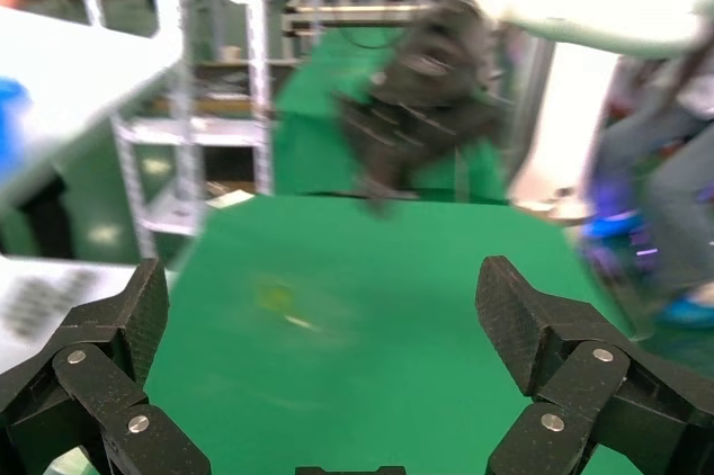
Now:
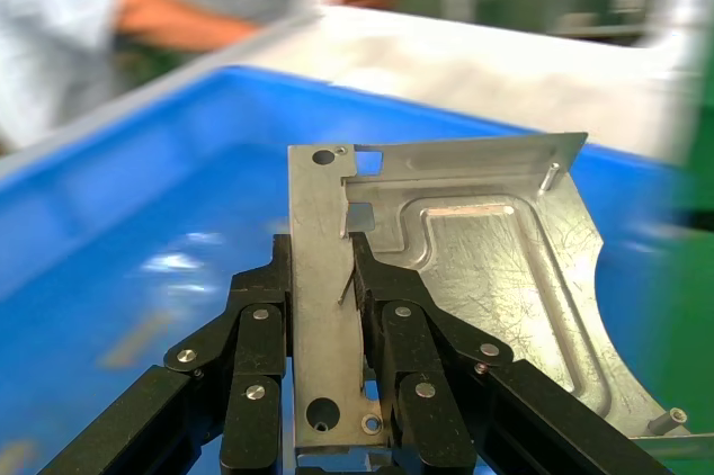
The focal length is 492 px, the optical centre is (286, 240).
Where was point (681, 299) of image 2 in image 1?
[283, 250]
